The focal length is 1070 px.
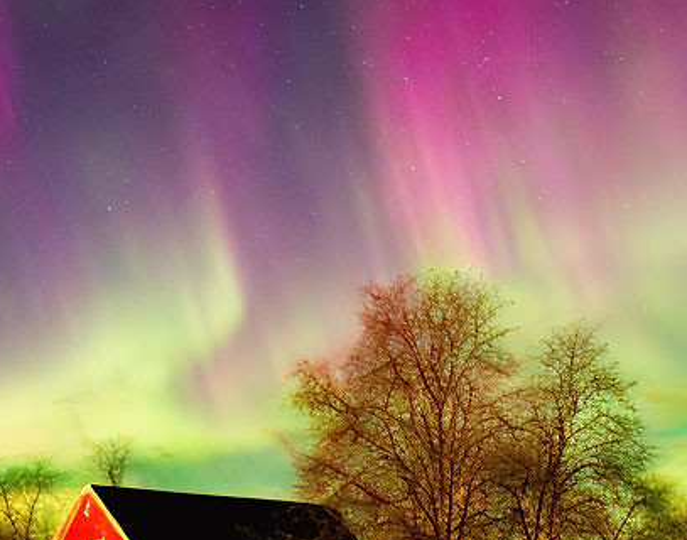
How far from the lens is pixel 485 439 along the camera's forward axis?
106ft

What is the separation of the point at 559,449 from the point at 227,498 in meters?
16.2

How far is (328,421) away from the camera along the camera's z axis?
3263cm

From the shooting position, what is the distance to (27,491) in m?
54.9

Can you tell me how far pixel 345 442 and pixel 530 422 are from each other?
19.2 feet

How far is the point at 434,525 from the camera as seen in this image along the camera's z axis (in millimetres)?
32343

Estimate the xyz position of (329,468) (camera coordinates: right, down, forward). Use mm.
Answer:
(-420, 6071, 32316)

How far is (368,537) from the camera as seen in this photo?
33994 millimetres

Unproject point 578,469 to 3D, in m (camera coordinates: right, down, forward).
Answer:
(7.23, 6.29, 33.86)

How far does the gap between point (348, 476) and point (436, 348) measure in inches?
185

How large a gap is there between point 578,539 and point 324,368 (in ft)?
31.5

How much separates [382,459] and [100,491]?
506 inches

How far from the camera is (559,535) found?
3393 cm

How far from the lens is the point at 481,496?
33474 millimetres

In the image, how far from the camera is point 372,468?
1285 inches

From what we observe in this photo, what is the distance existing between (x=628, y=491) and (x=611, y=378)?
3.56 meters

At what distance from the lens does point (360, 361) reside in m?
32.7

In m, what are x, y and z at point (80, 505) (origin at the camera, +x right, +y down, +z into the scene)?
(-10.21, 9.20, 40.31)
